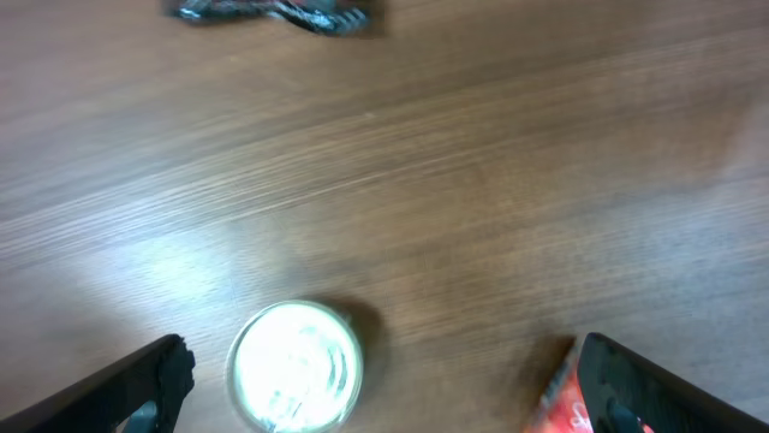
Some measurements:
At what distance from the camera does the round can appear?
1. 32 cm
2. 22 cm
2
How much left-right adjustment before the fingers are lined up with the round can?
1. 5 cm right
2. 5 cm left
2
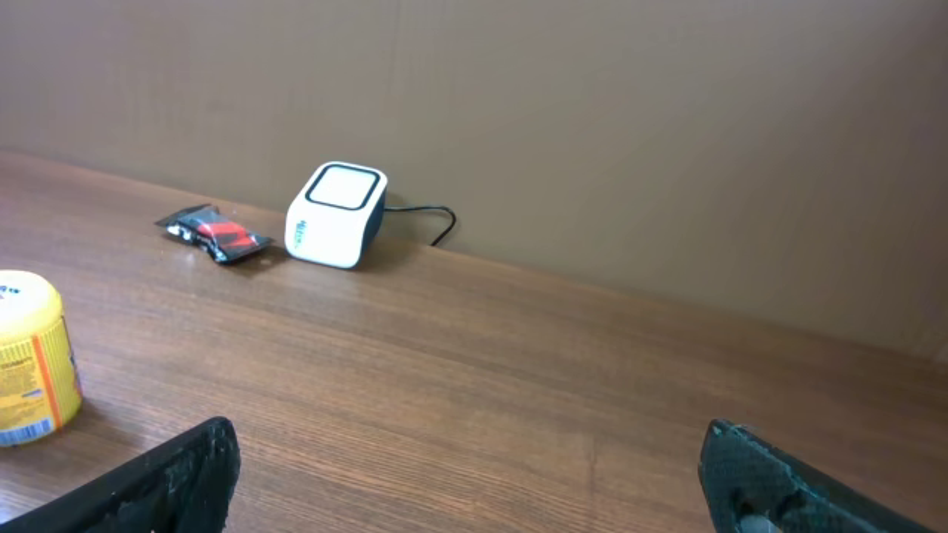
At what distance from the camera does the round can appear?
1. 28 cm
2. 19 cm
1
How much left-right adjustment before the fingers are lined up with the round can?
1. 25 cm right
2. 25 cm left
2
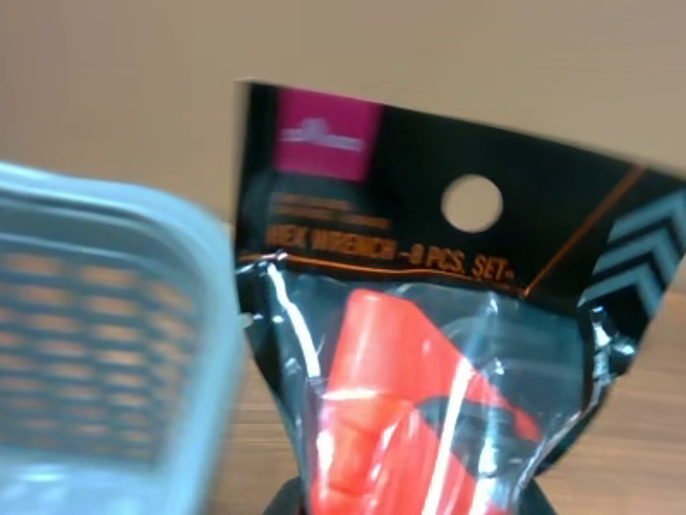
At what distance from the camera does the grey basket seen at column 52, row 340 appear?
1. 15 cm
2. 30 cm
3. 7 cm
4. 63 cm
2
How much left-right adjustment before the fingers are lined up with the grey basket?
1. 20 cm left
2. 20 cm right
1
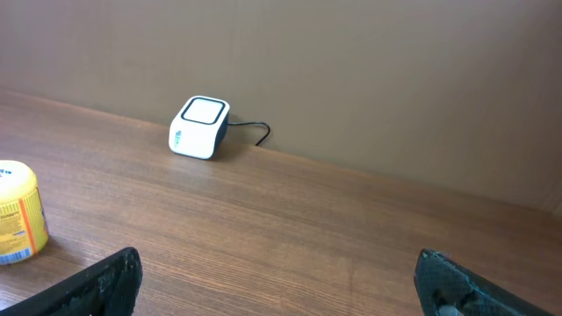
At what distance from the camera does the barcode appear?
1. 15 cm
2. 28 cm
2
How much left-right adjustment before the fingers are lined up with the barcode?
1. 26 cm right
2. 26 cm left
2
